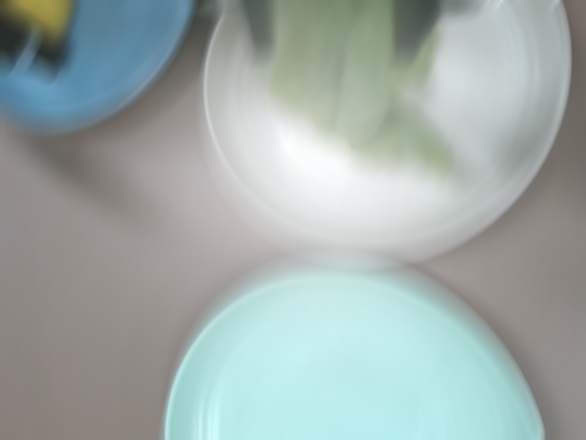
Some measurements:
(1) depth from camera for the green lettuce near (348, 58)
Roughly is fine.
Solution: That's 26 centimetres.
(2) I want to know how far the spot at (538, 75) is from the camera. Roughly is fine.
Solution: 23 centimetres, roughly.
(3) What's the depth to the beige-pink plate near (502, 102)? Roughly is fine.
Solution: Around 24 centimetres.
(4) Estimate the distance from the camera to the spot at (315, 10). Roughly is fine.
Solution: It's about 27 centimetres away.
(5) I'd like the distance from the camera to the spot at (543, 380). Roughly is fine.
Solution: The depth is 24 centimetres.
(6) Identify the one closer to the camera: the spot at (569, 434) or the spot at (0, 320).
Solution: The spot at (569, 434).
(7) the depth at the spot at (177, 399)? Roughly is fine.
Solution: Close to 27 centimetres.
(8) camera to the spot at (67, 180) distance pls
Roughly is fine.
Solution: Close to 33 centimetres.
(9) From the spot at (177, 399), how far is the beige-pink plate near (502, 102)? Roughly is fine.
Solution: It comes to 24 centimetres.
